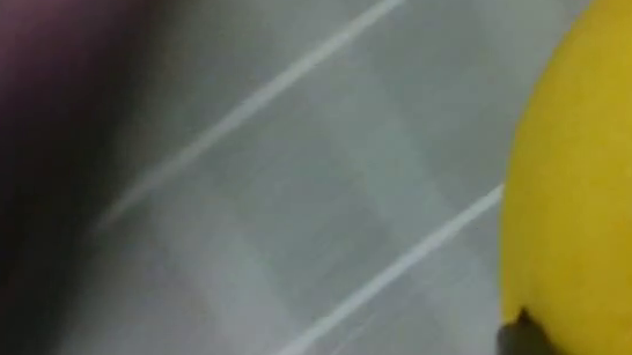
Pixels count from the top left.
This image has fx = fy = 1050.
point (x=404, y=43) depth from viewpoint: 23.2 centimeters
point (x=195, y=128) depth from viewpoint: 23.7 centimeters
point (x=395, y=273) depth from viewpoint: 23.7 centimeters
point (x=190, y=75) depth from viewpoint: 23.6 centimeters
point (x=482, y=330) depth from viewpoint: 23.7 centimeters
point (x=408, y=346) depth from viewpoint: 23.9 centimeters
